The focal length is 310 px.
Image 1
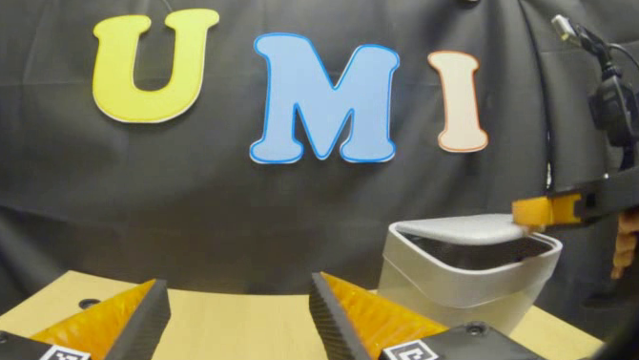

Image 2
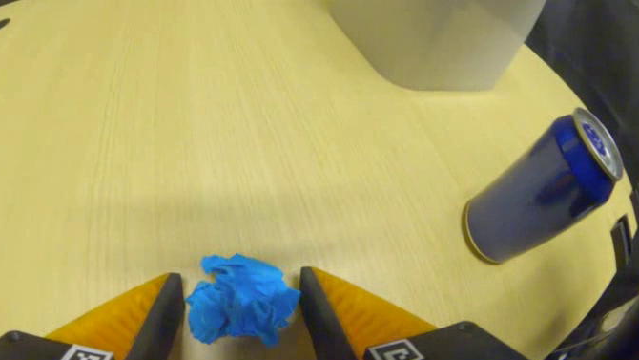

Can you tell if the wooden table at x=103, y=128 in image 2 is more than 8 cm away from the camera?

yes

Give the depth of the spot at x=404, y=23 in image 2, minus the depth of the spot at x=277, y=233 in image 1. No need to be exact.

-46 cm

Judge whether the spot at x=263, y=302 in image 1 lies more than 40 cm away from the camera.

yes

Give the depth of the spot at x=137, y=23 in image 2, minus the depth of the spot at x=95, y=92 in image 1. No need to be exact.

-27 cm

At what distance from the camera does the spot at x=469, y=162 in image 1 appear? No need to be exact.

70 cm

